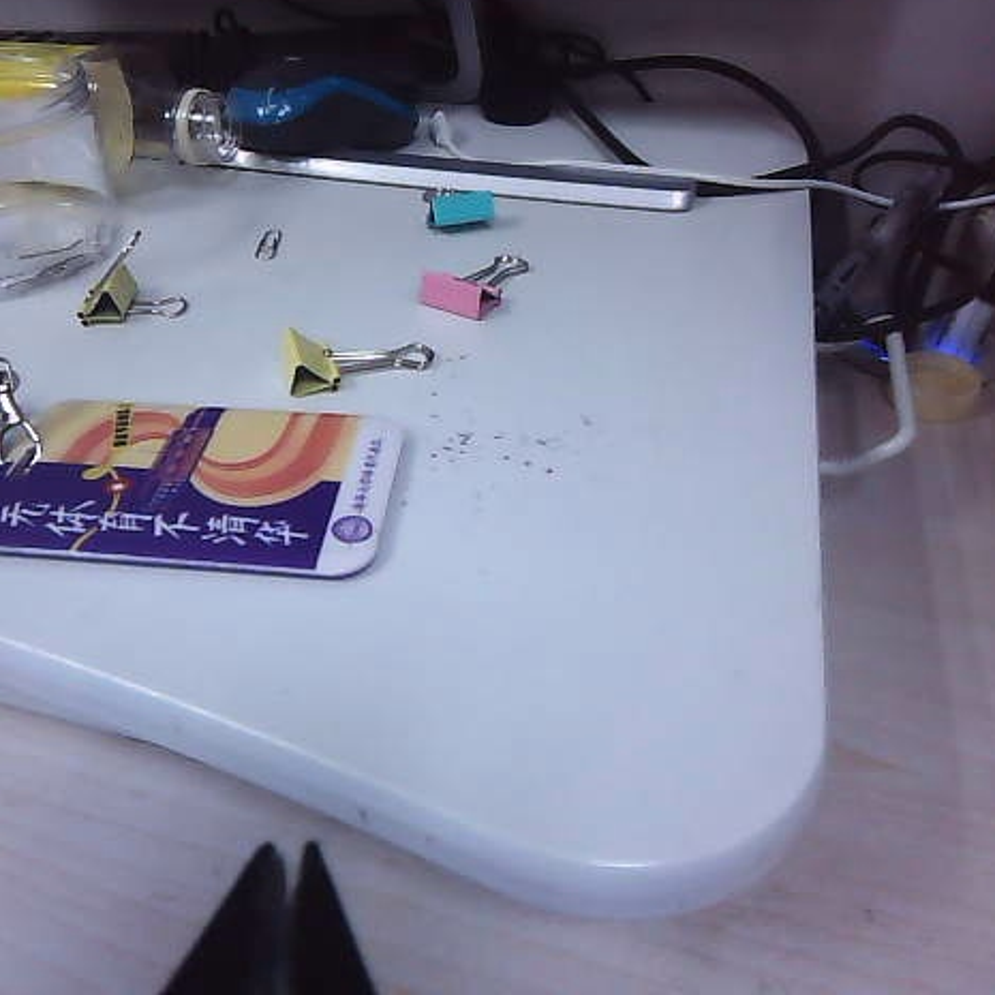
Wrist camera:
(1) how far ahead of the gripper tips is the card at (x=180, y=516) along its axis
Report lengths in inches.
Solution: Roughly 5.8 inches ahead of the tips.
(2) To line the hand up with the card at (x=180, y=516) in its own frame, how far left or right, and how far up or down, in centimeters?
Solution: Move the gripper 4.8 centimeters left and 5.9 centimeters down.
